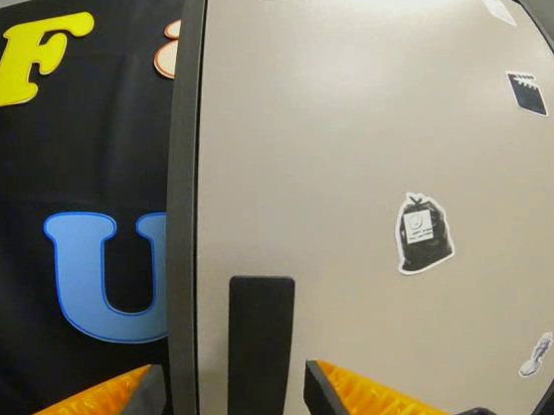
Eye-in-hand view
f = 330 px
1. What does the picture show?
A light grey panel with a dark handle and a few stickers stands in front of a black backdrop with colourful letters, with orange gripper fingers at the bottom edge.
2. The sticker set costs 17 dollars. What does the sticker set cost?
17 dollars
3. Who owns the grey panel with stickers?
I can't tell from the photo who owns it.
4. Quick one: depth of the black cloth wall at (17,256)? No need to be exact. Don't use digits.
Four hundred forty-six millimetres
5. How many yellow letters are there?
There is one yellow letter.
6. Tell me the distance from the viewpoint to the shoe cabinet at (386,157). No need to be exact. Don't use digits.
One hundred ninety-two millimetres
7. Looking at this photo, what's the depth of the dark vertical bar handle at (261,368)? No need to be exact. Don't use digits.
One hundred sixty-four millimetres
